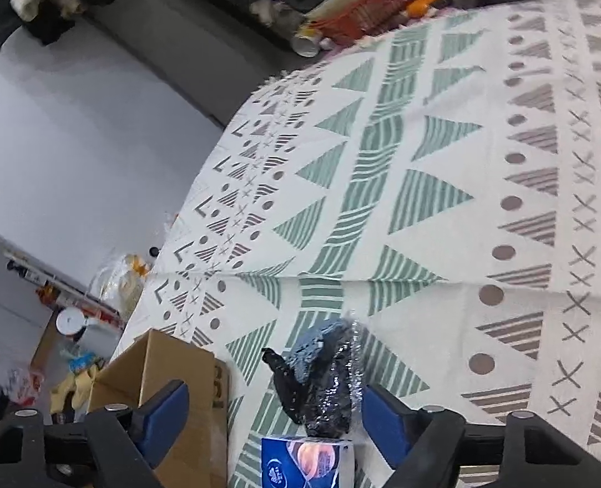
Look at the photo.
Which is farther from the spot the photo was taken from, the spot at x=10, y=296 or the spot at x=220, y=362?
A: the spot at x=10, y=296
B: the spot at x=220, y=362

A

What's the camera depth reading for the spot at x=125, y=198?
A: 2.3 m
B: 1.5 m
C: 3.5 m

B

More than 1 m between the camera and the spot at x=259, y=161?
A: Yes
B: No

B

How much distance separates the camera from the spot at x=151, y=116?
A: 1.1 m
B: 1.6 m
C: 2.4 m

B

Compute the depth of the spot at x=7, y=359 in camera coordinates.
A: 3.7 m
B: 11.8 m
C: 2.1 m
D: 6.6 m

C

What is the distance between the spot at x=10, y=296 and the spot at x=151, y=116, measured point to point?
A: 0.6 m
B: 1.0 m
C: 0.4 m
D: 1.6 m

D

